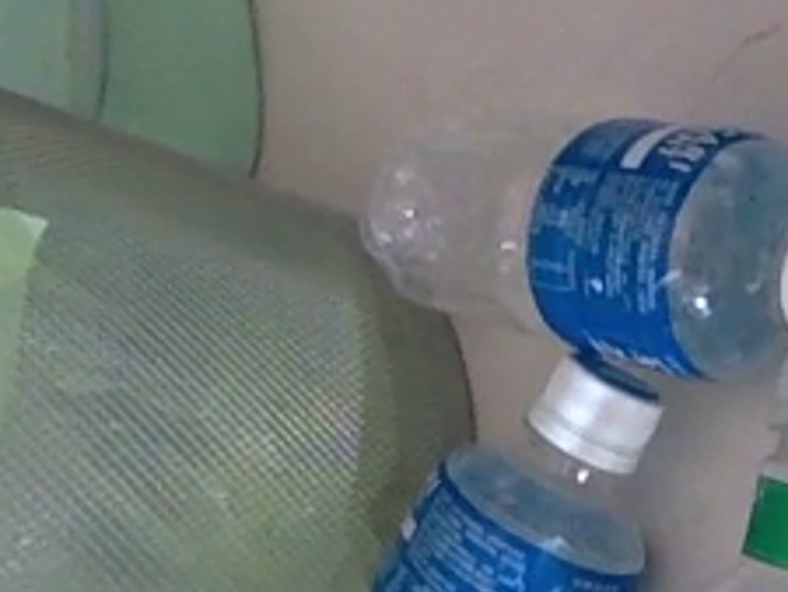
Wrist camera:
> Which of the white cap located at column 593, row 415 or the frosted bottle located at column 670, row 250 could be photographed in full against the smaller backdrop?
the white cap
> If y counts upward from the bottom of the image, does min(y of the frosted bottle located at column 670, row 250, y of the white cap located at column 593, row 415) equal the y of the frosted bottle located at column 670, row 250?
no
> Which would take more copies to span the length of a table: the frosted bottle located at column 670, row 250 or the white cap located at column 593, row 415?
the white cap
